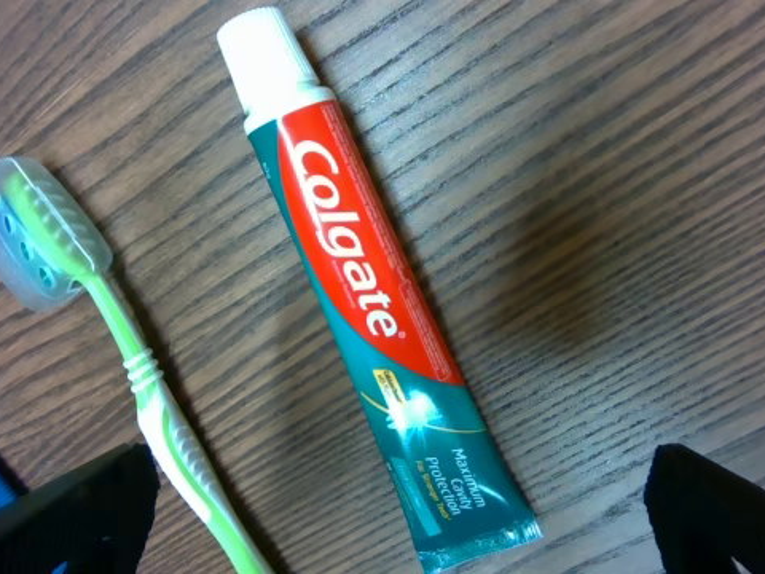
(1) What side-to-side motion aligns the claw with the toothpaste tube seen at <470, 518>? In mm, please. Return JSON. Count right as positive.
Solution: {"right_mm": 20}
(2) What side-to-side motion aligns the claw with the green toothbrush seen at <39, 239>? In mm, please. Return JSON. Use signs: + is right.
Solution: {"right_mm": -89}
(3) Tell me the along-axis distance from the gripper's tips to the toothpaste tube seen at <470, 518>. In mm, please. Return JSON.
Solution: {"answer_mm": 25}
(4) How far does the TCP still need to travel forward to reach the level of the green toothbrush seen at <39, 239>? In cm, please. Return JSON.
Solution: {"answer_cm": 4.9}
